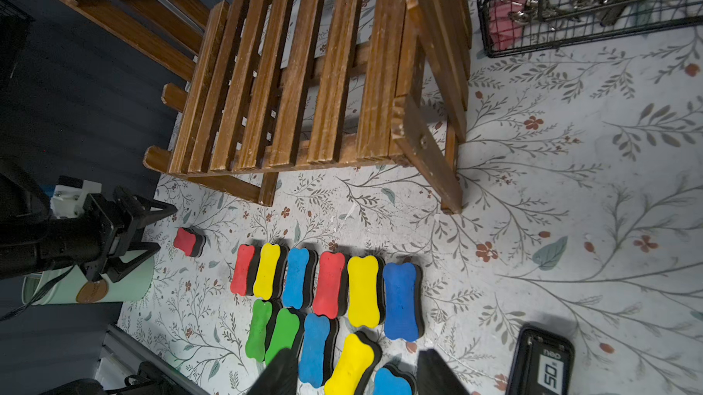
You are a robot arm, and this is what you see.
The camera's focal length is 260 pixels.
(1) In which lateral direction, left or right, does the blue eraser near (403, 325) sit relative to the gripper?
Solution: right
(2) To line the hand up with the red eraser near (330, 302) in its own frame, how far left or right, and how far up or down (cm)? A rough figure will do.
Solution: 4 cm left; 14 cm down
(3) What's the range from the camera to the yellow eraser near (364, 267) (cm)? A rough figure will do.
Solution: about 30 cm
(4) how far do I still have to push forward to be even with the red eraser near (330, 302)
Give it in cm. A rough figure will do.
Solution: about 17 cm
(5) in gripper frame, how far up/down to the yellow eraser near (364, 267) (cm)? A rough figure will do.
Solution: 9 cm down
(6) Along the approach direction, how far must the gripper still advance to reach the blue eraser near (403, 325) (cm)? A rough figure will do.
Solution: about 12 cm
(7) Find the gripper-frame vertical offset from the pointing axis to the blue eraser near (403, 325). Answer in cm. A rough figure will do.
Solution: 12 cm down
